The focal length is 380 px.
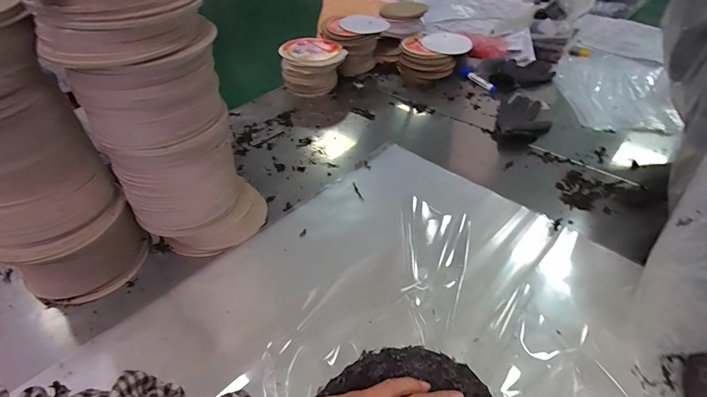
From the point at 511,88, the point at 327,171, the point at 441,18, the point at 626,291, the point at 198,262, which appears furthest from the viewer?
the point at 441,18

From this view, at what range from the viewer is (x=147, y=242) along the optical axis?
62.6 cm

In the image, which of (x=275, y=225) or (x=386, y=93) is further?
(x=386, y=93)

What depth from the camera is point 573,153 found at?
2.643ft

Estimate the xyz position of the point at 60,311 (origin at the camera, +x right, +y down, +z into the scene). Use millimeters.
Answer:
(-418, 162, 543)

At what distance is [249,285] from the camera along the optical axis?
1.832ft

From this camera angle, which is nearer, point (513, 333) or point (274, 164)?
point (513, 333)

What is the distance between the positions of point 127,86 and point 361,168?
0.444 m

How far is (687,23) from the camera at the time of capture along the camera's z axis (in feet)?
2.239

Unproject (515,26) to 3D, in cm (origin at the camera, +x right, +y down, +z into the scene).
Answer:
(49.1, -52.1, 114.9)

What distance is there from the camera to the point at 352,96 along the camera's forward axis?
0.980 meters

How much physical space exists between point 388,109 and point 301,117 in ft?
0.709

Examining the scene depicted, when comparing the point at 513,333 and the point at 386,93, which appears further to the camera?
the point at 386,93

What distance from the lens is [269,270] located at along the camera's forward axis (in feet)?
1.892

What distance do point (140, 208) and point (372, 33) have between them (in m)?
0.732

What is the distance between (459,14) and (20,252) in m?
1.423

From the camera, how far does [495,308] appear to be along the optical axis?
1.710 ft

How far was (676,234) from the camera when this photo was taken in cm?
44.8

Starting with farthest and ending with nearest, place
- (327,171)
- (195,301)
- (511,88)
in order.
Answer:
1. (511,88)
2. (327,171)
3. (195,301)

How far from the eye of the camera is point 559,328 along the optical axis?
19.69 inches

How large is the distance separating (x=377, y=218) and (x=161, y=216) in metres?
0.333

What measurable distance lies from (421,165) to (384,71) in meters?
0.464

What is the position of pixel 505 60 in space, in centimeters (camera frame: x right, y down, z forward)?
(43.1, -39.0, 107.4)
